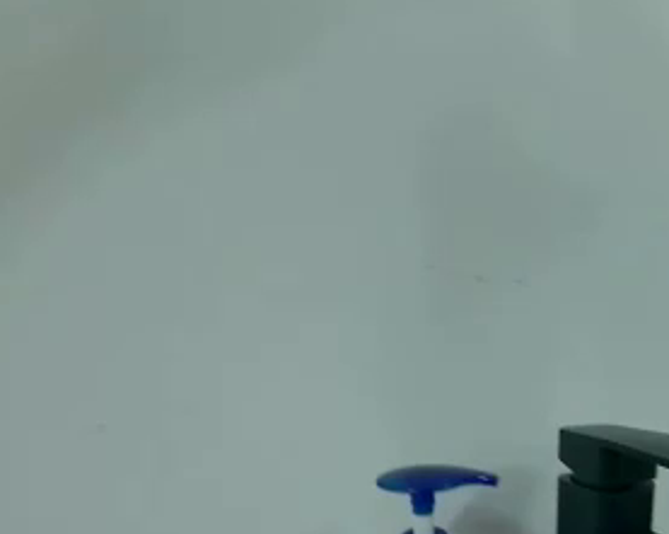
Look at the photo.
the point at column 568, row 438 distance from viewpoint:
14.6 cm
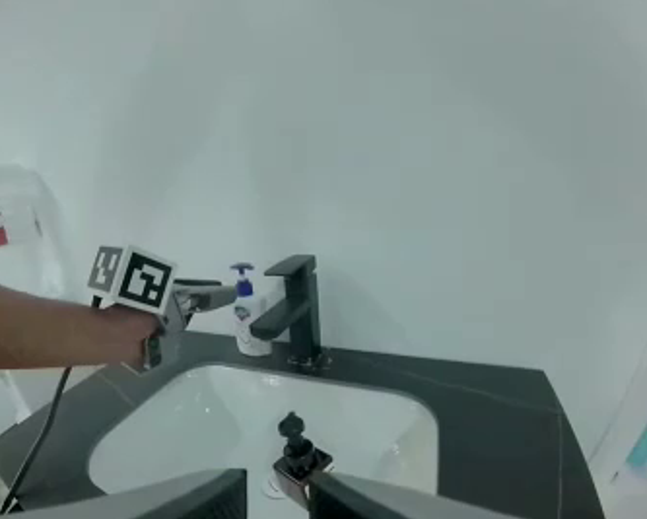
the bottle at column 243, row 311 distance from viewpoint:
47.8 cm
